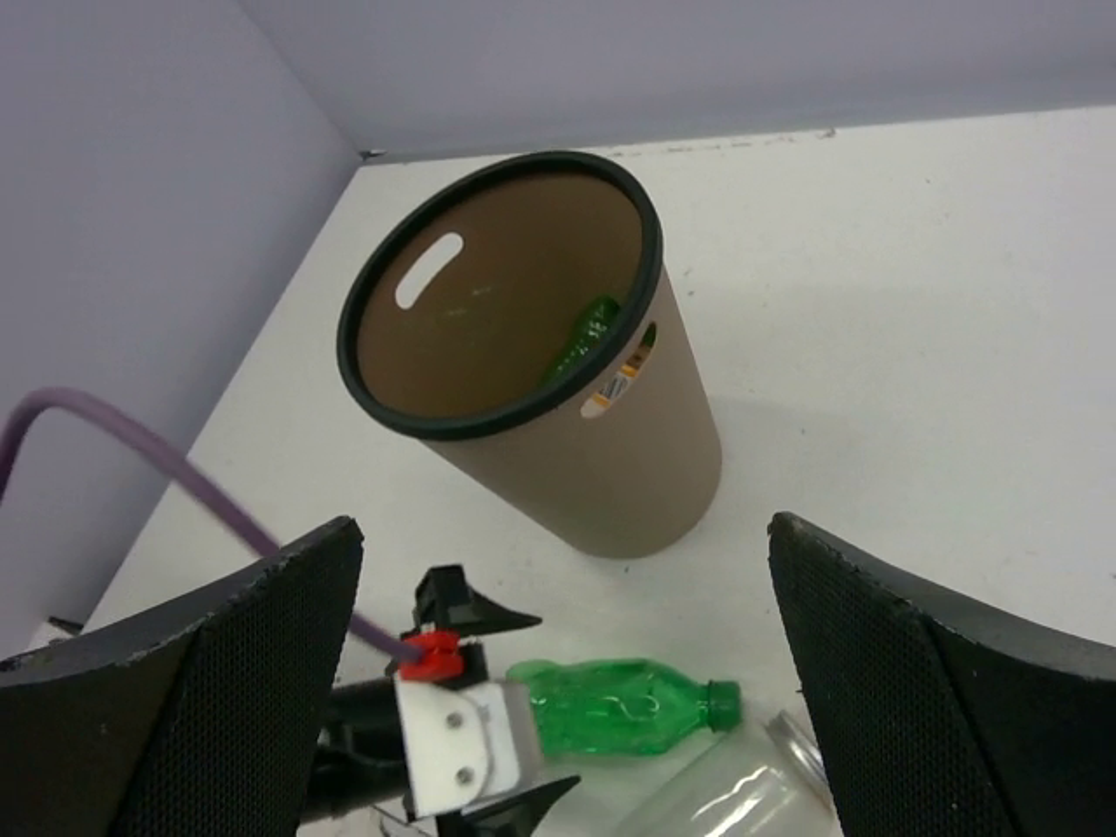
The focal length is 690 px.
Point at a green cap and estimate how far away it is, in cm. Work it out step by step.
Position in the image: (726, 707)
Endpoints: (725, 682), (725, 729)
Apparent size = 729 - 682 = 47 px
Actual size ≈ 2.8 cm
Distance = focal length · actual size / apparent size = 690 · 2.8 / 47 = 41.1 cm
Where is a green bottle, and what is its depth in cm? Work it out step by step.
Position in the image: (602, 707)
Endpoints: (625, 660), (625, 754)
Apparent size = 754 - 660 = 94 px
Actual size ≈ 5.8 cm
Distance = focal length · actual size / apparent size = 690 · 5.8 / 94 = 42.6 cm
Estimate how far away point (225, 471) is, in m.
0.777
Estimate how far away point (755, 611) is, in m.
0.477
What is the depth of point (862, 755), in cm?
10.1
